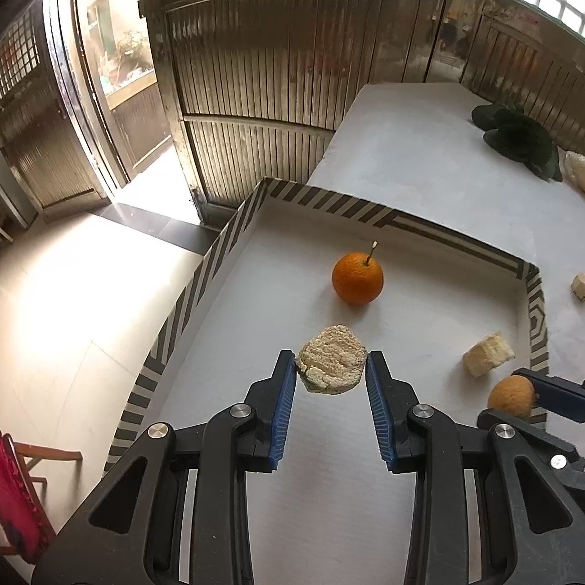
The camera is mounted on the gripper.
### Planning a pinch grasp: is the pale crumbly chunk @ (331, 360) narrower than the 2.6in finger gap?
yes

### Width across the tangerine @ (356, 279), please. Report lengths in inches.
1.2in

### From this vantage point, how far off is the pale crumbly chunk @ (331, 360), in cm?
11.4cm

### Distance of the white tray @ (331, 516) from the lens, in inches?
4.6in

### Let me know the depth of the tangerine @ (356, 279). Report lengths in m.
0.159m

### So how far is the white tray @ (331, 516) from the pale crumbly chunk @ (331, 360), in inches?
3.7in

